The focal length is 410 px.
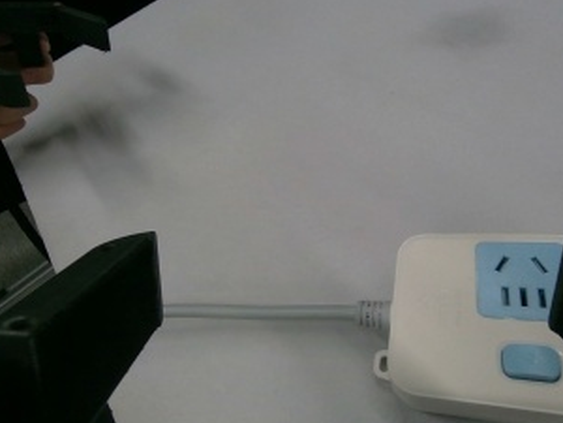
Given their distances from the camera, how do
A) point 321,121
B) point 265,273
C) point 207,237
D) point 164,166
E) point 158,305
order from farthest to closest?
point 164,166, point 321,121, point 207,237, point 265,273, point 158,305

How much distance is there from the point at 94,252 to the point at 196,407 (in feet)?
0.476

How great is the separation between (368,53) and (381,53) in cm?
1.1

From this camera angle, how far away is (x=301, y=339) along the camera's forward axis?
0.202 meters

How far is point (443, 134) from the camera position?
0.248 m

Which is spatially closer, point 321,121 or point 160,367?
point 160,367

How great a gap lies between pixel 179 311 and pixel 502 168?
0.194 metres

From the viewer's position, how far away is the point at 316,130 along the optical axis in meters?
0.291

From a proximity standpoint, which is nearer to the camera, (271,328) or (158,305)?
(158,305)

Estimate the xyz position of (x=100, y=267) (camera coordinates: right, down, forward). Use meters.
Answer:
(-0.033, 0.010, 0.078)

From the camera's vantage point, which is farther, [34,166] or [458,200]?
[34,166]

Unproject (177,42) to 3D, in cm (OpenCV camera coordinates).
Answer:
(-11.4, -18.6, 46.0)

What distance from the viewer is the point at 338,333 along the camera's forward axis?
0.196 m

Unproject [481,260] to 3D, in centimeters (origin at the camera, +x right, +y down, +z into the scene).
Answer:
(8.3, 2.0, 16.2)

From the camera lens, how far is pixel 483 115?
24.5 cm

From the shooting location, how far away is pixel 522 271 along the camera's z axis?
0.154 meters

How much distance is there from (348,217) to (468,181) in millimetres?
70

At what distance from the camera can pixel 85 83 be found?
0.472 metres

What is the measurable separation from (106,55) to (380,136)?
388 mm

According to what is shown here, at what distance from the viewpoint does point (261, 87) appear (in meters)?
0.348

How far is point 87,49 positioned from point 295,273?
1.528 feet

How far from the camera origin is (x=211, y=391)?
202 mm

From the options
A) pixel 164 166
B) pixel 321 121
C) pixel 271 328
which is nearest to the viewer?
pixel 271 328
